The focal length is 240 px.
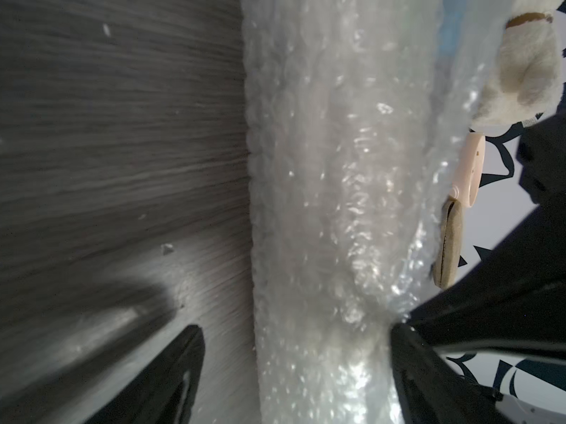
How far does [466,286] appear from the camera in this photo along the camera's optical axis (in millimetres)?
75

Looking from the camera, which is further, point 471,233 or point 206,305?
point 471,233

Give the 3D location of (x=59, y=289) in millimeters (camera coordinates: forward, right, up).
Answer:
(75, -68, -22)

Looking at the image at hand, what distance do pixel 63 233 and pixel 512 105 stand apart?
1.805 feet

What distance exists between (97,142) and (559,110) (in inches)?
27.08

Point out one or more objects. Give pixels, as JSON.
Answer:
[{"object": "wrap", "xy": [327, 220]}]

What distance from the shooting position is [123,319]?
0.089 m

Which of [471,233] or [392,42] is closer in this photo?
[392,42]

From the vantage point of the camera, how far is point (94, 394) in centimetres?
8.7

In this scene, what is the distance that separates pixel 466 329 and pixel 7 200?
135 mm

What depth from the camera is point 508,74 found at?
13.79 inches

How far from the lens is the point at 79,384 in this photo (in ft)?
0.272

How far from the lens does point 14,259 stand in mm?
67

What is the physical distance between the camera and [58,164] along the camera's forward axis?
0.069 m

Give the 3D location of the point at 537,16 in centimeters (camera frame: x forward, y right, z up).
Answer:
(32.7, 36.7, 26.5)

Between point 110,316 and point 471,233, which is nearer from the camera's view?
point 110,316

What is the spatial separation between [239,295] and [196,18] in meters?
0.115

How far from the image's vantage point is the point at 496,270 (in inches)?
2.76
